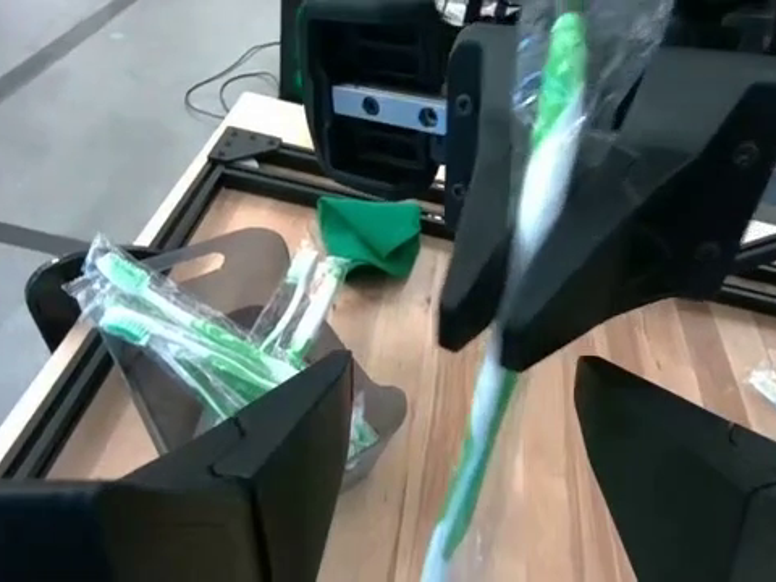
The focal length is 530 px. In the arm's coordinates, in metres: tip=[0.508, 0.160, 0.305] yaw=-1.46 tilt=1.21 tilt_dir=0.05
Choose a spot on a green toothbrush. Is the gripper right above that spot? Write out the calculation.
Green toothbrush: pixel (524, 210)
Spot straight below the gripper: (470, 386)
Gap right in the image ≈ 0.002 m
Gap up in the image ≈ 0.011 m
Image right, in the arm's axes = (cos(yaw), sin(yaw)) = (cos(-1.46), sin(-1.46)) = (0.111, -0.994)
Image up, in the arm's axes = (-sin(yaw), cos(yaw)) = (0.994, 0.111)
Move = gap right * image right + gap up * image up = 0.002 * (0.111, -0.994) + 0.011 * (0.994, 0.111) = (0.011, -0.001) m
New position = tip + move = (0.508, 0.160) + (0.011, -0.001) = (0.519, 0.159) m
Length of the move = sqrt(0.011^2 + (-0.001)^2) = 0.011 m
Lined up (within 0.02 m)? 0.011 < 0.02, so yes
